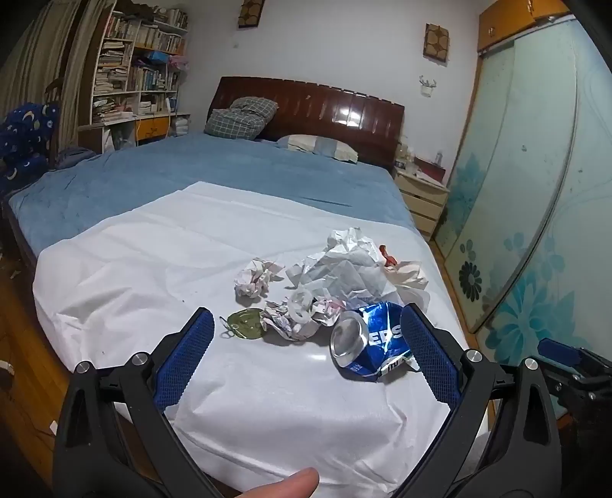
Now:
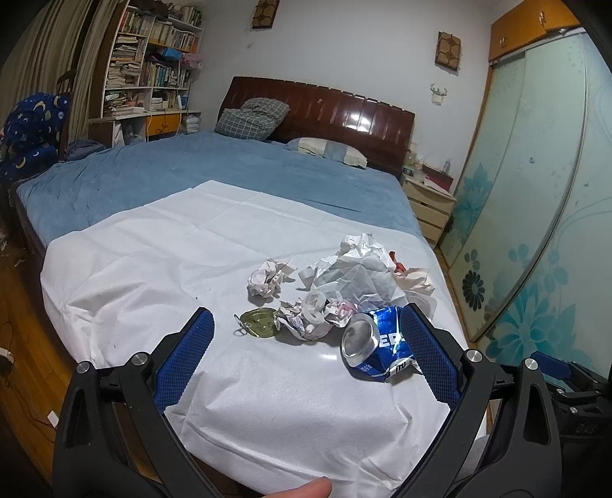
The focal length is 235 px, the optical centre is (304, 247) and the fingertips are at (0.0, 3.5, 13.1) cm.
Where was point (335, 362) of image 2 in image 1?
[324, 362]
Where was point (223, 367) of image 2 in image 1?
[208, 371]
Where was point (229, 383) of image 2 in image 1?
[214, 387]
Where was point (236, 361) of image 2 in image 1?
[222, 364]
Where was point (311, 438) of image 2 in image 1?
[298, 442]
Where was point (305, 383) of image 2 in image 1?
[292, 385]
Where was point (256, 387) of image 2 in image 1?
[241, 391]
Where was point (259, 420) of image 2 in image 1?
[244, 424]
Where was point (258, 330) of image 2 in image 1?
[246, 331]
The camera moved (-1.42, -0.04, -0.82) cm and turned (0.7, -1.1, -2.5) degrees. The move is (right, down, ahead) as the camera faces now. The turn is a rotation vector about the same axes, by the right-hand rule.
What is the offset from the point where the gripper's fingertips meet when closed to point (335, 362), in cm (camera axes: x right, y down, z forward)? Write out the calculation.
Match in image 1: (324, 362)
Lens distortion: too large to triangulate
Estimated depth ≈ 22.9 cm
Right of the camera ≈ 3.3 cm
Down from the camera ≈ 12.3 cm
From the fingertips = (right, down, depth) - fingertips = (3.3, 12.3, 22.9) - (0.0, 3.5, 13.1) = (3.3, 8.8, 9.8) cm
Would closing now pinch that exact spot? no
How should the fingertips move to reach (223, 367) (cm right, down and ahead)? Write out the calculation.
Match in image 1: (208, 371)
Lens distortion: too large to triangulate
Estimated depth ≈ 19.8 cm
Right of the camera ≈ -7.9 cm
Down from the camera ≈ 11.7 cm
From the fingertips = (right, down, depth) - fingertips = (-7.9, 11.7, 19.8) - (0.0, 3.5, 13.1) = (-7.9, 8.2, 6.7) cm
Would closing now pinch that exact spot? no
